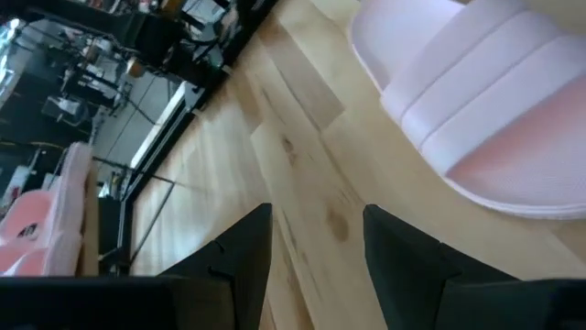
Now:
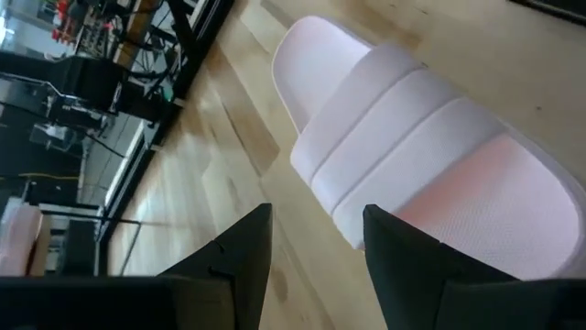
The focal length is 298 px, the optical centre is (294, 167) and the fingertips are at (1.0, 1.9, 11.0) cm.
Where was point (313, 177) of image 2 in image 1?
[404, 114]
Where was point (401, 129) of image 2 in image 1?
[503, 65]
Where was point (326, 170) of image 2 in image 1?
[419, 106]
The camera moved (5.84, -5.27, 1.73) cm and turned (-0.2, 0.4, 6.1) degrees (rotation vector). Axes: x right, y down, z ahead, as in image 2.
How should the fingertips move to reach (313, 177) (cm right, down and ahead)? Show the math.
Match in image 1: (404, 114)
Lens distortion: small
Corrected for the turn = (404, 114) rotated by (0.2, -0.4, -6.1) degrees = (395, 102)
Disparity in x = 395 - 313 = 82 px
Pixels from centre = 395 - 294 = 101 px
Depth = (focal length * move right - pixels from centre * move ahead) / disparity = (298 * 5.84 - 101 * 1.73) / 82 = (1740.32 - 174.73) / 82 = 1565.59 / 82 = 19.1 cm
Right of the camera = (x - centre x) * depth / focal length = (313 - 294) * 19.1 / 298 = 1.2 cm
Down from the camera = (y - centre y) * depth / focal length = (177 - 167) * 19.1 / 298 = 0.6 cm
Offset = (right, down, depth) - fingertips = (1.2, 0.6, 19.1) - (1.0, 1.9, 11.0) = (0.2, -1.3, 8.1) cm
Between the fingers? no
